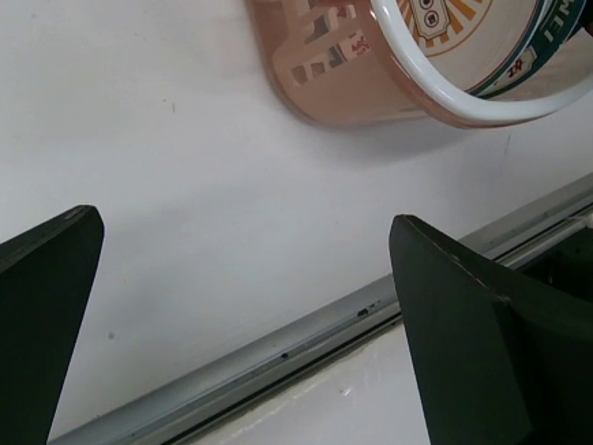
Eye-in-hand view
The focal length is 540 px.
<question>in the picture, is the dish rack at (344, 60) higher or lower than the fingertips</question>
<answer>higher</answer>
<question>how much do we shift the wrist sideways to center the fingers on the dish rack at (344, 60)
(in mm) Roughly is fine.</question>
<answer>right: 55 millimetres</answer>
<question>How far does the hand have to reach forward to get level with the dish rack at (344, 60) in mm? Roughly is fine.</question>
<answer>183 millimetres</answer>
